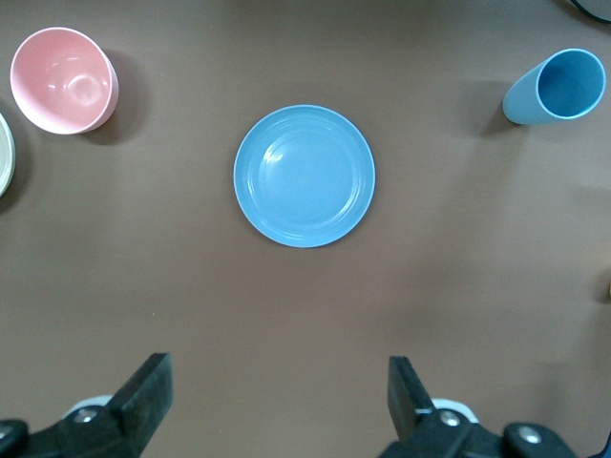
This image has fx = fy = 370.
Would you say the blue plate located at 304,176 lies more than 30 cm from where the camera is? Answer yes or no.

Yes

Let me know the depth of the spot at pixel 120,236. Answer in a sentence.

The spot at pixel 120,236 lies at roughly 56 cm from the camera.

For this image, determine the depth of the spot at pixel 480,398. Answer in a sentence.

The spot at pixel 480,398 is at a depth of 58 cm.

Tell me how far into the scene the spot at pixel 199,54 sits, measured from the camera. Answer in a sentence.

The spot at pixel 199,54 lies at roughly 53 cm from the camera.

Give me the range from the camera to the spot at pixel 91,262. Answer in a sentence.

The range from the camera to the spot at pixel 91,262 is 57 cm.

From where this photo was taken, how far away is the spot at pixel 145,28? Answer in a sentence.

Judging by eye, the spot at pixel 145,28 is 53 cm from the camera.

